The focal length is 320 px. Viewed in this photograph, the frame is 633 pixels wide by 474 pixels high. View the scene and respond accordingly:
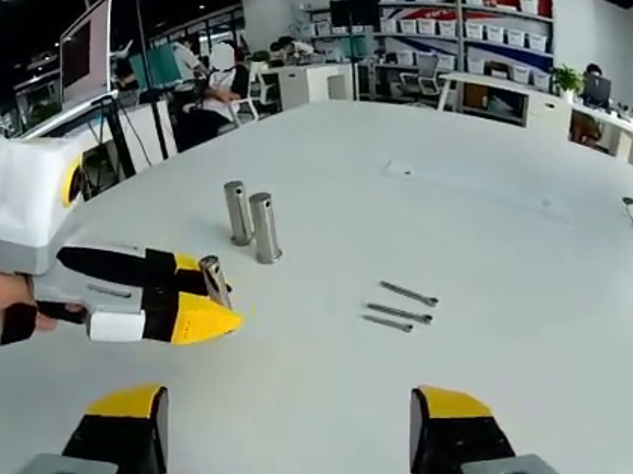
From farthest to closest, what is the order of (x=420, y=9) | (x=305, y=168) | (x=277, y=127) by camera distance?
(x=420, y=9) > (x=277, y=127) > (x=305, y=168)

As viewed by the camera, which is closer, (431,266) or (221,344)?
(221,344)

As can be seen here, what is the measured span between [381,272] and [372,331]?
69mm

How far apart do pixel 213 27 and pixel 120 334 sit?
6245 millimetres

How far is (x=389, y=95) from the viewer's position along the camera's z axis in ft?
15.522

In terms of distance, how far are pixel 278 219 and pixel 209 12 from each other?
613.5cm

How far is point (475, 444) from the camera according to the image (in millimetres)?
67

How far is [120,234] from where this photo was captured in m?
0.361

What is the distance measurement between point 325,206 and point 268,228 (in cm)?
12.6

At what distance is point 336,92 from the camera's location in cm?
374.7

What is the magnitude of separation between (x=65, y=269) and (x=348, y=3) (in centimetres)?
426.4

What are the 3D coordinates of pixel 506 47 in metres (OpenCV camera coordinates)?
(2.899, -2.758, 3.469)

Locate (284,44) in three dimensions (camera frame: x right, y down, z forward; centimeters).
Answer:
(-39.2, -298.9, 430.9)

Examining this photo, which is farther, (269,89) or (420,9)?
(420,9)

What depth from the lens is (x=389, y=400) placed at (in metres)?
0.175

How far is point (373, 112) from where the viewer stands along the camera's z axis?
0.872 metres

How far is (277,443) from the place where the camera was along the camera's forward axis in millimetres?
154

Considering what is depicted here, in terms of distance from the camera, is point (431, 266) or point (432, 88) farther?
point (432, 88)

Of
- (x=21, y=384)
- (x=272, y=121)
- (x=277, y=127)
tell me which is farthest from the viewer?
(x=272, y=121)

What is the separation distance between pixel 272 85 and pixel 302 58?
3.791ft

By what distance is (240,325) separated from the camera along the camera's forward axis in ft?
0.762

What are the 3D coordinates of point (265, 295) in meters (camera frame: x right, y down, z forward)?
(-0.042, 0.049, 0.262)

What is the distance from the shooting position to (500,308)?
23.1cm
